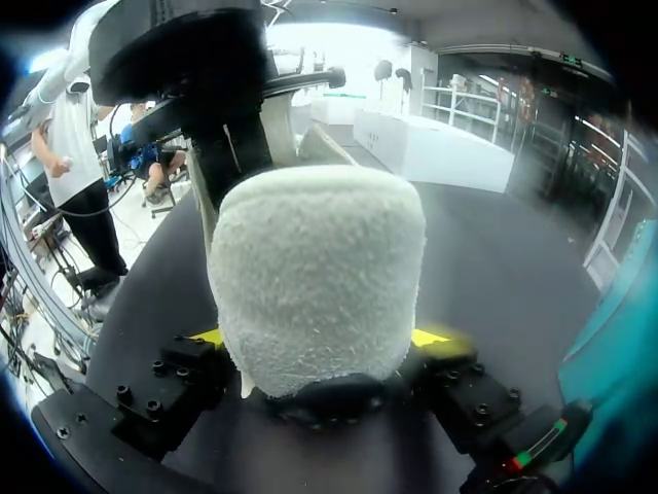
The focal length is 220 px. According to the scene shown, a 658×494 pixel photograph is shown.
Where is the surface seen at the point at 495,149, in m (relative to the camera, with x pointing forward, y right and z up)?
(0.293, 0.343, 0.198)

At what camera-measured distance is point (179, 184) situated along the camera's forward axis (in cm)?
155.1

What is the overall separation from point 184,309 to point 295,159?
5.47 inches

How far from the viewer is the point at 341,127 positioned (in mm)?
832

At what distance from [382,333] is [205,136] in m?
0.124

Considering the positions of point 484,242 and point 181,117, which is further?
point 484,242

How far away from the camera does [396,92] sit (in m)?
3.511

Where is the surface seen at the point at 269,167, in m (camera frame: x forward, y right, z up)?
(0.120, -0.031, 0.049)

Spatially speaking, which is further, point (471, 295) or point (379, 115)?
point (379, 115)

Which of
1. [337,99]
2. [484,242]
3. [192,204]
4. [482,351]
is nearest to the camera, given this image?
[482,351]

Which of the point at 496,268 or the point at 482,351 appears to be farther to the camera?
the point at 496,268

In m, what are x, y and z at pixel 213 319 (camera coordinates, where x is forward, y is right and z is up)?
(0.137, -0.078, -0.050)

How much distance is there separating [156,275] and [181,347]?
15.2 cm

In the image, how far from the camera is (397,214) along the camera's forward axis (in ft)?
0.173

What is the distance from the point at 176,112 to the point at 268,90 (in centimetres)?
5.0

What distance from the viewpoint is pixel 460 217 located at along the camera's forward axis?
25.4 cm

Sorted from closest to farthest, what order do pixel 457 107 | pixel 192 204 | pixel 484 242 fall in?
pixel 484 242, pixel 192 204, pixel 457 107

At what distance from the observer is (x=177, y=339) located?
68 mm

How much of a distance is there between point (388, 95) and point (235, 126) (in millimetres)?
4900

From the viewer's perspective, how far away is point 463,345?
0.228ft

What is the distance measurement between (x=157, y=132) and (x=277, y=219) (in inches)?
3.91

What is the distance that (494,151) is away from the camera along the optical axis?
0.296 m

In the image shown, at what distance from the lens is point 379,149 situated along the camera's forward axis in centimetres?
41.5
